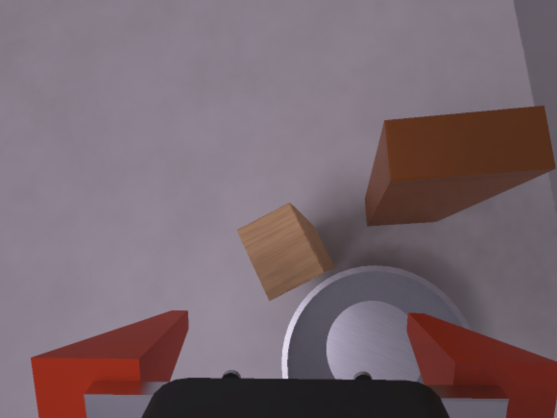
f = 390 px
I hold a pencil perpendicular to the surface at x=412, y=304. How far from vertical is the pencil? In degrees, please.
53°
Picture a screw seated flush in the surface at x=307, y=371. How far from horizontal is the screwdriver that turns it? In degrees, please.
32°
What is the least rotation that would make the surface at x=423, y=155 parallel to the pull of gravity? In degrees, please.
90°
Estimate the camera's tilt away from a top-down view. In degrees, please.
13°
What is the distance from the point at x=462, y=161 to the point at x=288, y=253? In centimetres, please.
10.1 centimetres
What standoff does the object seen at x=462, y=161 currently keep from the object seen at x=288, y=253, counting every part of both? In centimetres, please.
4.3 centimetres
